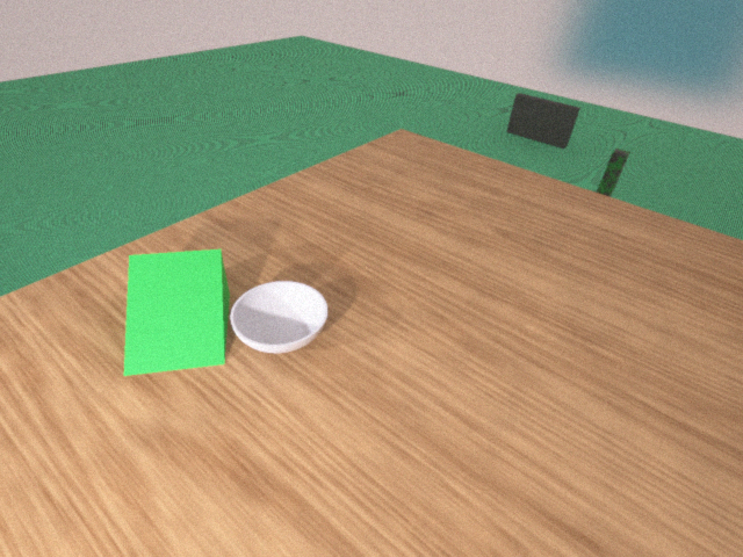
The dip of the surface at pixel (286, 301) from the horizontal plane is 46°.
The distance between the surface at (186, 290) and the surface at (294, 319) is 141 millimetres.
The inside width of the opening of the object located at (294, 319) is 113 millimetres.
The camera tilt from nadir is 51°.
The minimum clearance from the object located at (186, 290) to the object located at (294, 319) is 14 millimetres.
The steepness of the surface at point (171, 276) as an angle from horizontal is 31°.
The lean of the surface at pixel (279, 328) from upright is 90°.
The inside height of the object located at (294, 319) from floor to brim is 37 millimetres.
